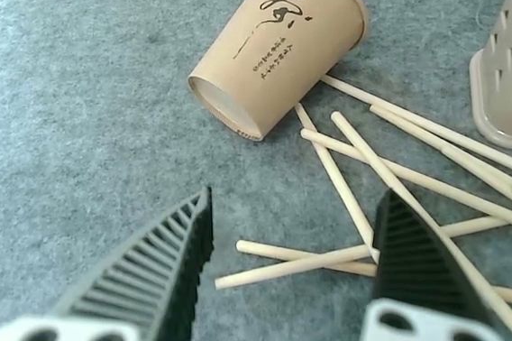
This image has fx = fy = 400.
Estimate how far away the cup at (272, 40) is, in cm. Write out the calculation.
Physical size ≈ 5.4 cm
Endpoints: (239, 6), (315, 83)
Apparent size = sqrt((315 - 239)^2 + (83 - 6)^2) = 108 px
Distance = focal length * physical size / apparent size = 400 * 5.4 / 108 = 20.0 cm
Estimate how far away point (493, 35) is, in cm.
20.2
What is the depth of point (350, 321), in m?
0.17
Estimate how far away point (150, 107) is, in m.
0.25
